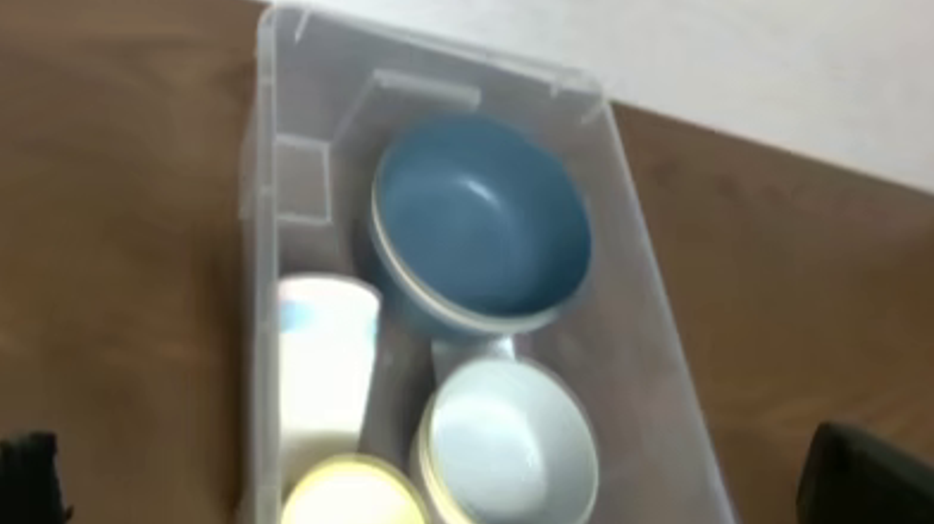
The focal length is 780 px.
is the blue bowl at column 475, row 217 thinner than 330mm across
Write 1 for yes and 0 for no.
1
Measure the straight-line distance from the blue bowl at column 475, row 217 to the container at column 358, row 79. I need it in mm.
139mm
